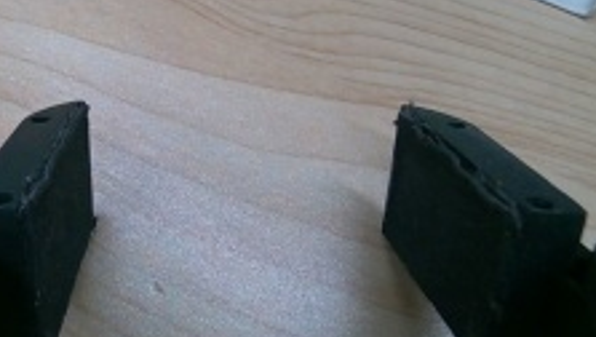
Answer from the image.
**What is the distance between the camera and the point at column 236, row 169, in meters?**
0.115

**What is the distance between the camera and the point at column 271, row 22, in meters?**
0.138

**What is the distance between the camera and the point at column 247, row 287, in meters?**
0.102

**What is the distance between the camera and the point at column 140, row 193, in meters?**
0.108

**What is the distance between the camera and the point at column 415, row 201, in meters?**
0.091

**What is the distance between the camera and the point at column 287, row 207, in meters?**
0.112

